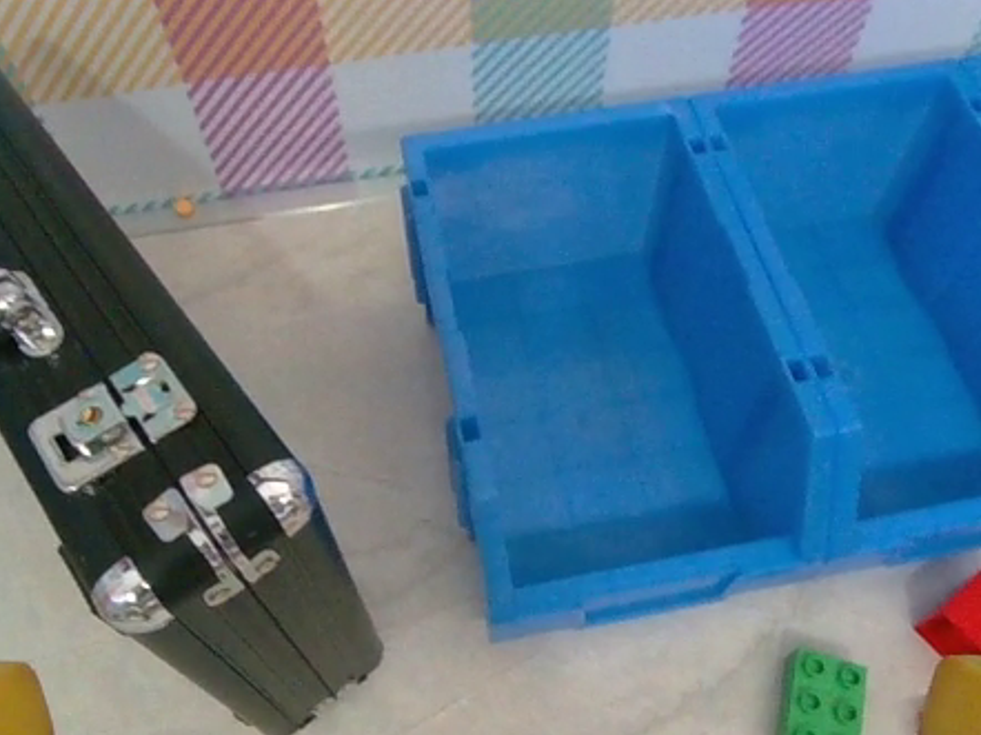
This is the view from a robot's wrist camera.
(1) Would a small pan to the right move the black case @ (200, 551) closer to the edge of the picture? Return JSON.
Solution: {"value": "yes"}
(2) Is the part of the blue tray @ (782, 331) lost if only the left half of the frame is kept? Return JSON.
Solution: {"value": "yes"}
